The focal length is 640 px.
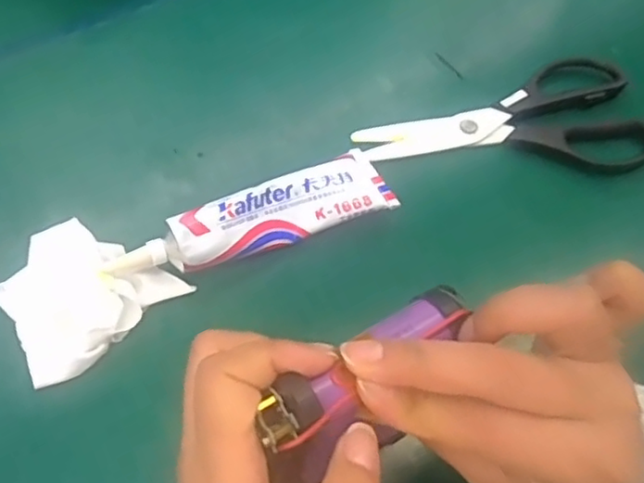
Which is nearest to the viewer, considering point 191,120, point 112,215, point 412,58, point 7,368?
point 7,368

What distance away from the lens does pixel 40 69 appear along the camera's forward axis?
42.1 cm

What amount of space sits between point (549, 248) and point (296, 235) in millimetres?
158

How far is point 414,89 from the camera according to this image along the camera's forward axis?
0.443 m

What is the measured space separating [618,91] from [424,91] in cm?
12.6

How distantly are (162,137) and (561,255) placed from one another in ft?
0.854

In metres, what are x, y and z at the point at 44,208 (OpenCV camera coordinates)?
(-0.168, -0.020, 0.369)

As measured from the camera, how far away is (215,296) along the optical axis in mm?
361

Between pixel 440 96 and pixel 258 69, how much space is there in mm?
126

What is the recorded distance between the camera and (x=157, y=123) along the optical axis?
41.2 centimetres

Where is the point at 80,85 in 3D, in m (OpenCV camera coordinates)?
(-0.165, -0.107, 0.417)

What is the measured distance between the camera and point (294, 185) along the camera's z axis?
37.0 cm

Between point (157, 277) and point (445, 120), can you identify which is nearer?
point (157, 277)

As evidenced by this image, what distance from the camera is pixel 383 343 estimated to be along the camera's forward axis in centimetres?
21.8

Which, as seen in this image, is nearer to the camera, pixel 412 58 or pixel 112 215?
pixel 112 215

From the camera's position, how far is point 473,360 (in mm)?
214

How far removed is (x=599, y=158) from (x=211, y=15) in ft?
0.930

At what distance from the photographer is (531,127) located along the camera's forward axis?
1.414 ft

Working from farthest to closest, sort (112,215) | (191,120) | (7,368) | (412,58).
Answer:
(412,58), (191,120), (112,215), (7,368)

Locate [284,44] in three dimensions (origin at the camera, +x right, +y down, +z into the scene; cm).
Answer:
(-2.7, -14.3, 46.1)

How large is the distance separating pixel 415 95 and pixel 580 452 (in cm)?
28.0

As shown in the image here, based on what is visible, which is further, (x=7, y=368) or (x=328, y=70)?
(x=328, y=70)

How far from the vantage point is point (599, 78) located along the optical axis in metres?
0.454
